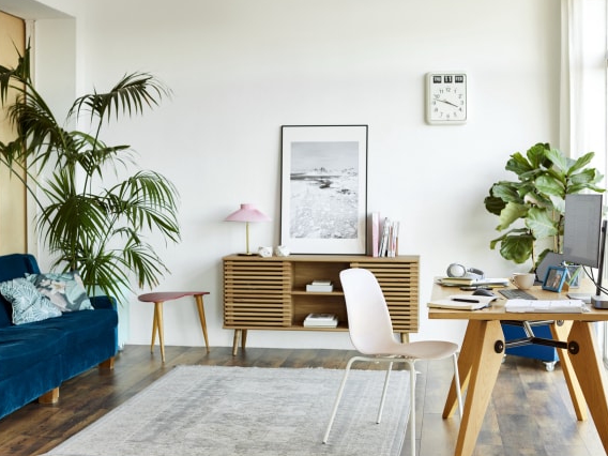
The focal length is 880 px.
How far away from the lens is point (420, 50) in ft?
22.9

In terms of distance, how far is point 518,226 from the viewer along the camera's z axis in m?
6.87

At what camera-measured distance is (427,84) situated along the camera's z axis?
6933 mm

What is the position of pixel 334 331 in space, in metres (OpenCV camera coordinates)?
(0.23, 0.79, 6.73)

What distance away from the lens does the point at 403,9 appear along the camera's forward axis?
22.9 ft

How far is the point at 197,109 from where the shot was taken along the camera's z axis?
7.25 metres

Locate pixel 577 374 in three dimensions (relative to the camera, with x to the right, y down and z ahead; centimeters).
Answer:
(129, 69, 420)

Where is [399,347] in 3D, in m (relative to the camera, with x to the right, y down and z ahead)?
(0.48, 0.60, 4.46)

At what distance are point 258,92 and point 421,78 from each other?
1314 mm

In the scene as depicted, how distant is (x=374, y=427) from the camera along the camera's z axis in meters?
4.76

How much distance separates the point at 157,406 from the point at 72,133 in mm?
2244

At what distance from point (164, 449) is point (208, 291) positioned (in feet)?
9.47

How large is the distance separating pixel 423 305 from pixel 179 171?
2.27m

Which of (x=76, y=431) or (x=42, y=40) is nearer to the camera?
(x=76, y=431)

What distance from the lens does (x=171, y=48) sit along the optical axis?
729cm

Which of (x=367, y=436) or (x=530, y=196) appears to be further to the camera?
(x=530, y=196)

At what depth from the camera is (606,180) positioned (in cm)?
657

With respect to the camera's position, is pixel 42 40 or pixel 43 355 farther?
pixel 42 40

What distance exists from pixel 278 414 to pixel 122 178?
3108 mm

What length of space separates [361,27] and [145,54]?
1819 mm

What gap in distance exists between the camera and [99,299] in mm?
6364
